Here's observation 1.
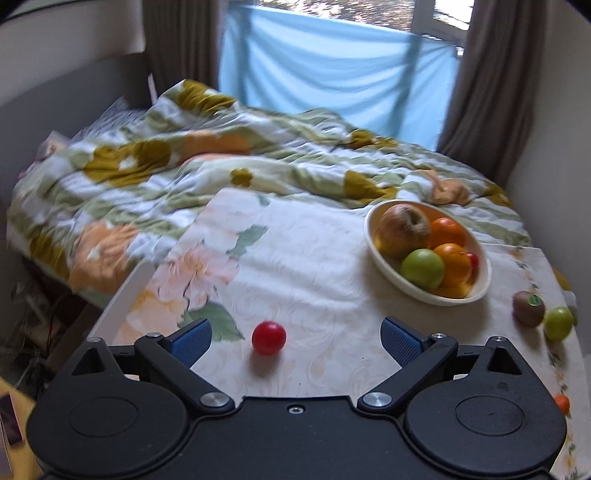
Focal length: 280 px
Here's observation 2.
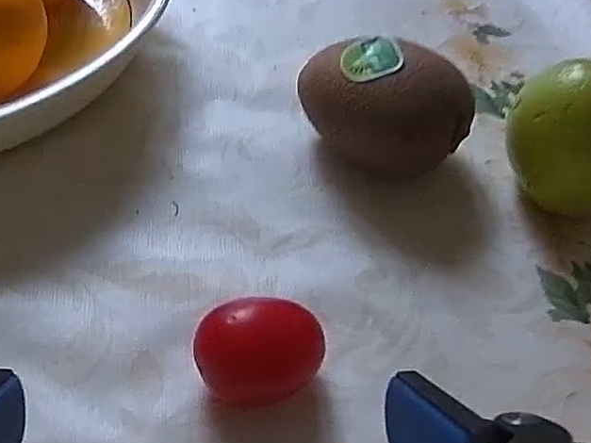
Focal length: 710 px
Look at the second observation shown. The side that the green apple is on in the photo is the right.
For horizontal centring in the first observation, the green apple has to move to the left.
